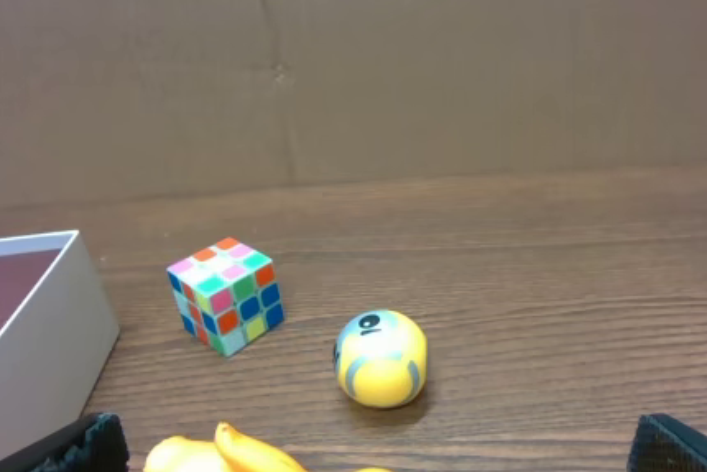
Q: To grab the colourful puzzle cube seen at (222, 278) from the side while staying clear of the round toy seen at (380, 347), approach from its left or right side, camera's view?
Options: right | left
A: left
Q: To put a marker next to the round toy on the side nearest the colourful puzzle cube seen at (222, 278), should it go on the left or right of the round toy in the photo?
Options: right | left
A: left
